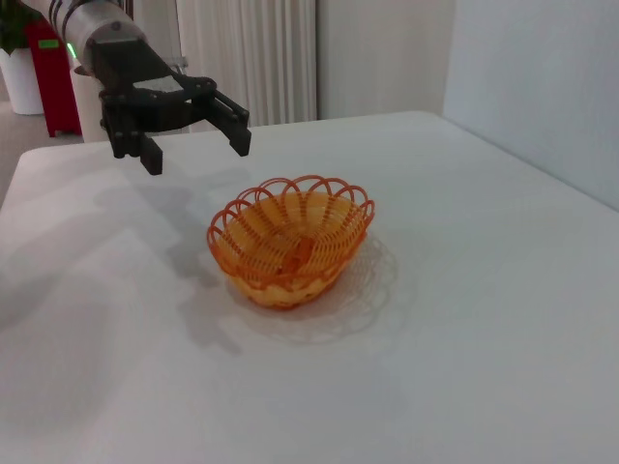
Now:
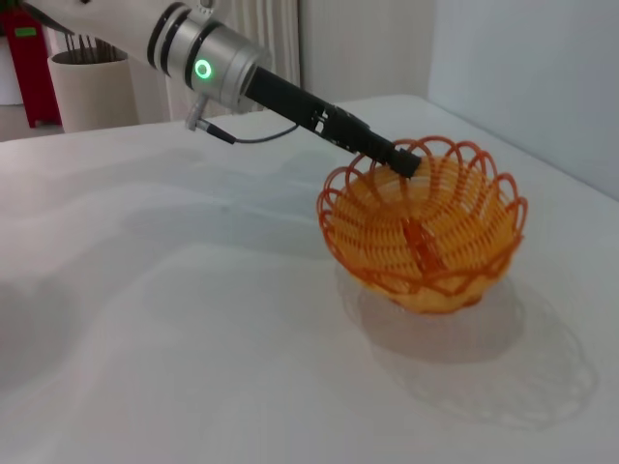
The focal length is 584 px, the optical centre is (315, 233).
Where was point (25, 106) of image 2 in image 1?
[46, 116]
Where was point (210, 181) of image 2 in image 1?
[233, 189]
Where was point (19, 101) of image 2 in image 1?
[40, 111]
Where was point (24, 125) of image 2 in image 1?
[44, 134]
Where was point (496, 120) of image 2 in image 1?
[509, 136]
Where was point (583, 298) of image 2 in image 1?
[591, 305]
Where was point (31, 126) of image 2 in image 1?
[51, 135]
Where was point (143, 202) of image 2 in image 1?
[170, 208]
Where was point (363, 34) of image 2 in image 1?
[379, 51]
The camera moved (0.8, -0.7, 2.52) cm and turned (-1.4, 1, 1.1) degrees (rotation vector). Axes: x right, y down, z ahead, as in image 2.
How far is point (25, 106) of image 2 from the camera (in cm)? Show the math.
In image 1: (46, 116)
Lens distortion: small
With the camera's turn undone = (46, 116) rotated by (1.4, -1, -1.1) degrees = (30, 105)
Parallax in x = 30 - 25 = 5 px, too small to triangulate
Depth by eye ≈ 270.8 cm
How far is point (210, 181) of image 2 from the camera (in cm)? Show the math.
In image 1: (233, 189)
Lens distortion: small
With the camera's turn undone = (233, 189) rotated by (1.4, -1, -1.1) degrees = (221, 176)
Parallax in x = 221 - 210 = 11 px
Pixels from centre = 221 - 315 = -94 px
Depth = (focal length × move right - pixels from centre × move ahead) / parallax = (584 × 0.8 - (-94) × 2.52) / 11 = (467.2 - (-236.88)) / 11 = 704.08 / 11 = 64.0 cm
